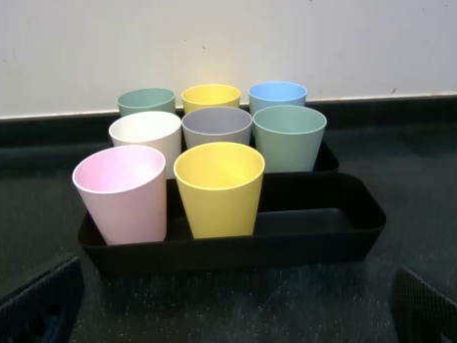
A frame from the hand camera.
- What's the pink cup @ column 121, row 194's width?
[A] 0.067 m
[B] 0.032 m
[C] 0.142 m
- A
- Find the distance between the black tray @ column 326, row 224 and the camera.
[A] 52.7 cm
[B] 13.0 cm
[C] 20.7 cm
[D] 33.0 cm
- D
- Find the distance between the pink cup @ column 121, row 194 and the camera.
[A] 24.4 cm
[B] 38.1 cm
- A
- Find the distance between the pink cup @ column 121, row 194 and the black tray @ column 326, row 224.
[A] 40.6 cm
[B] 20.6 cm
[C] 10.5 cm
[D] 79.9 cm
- B
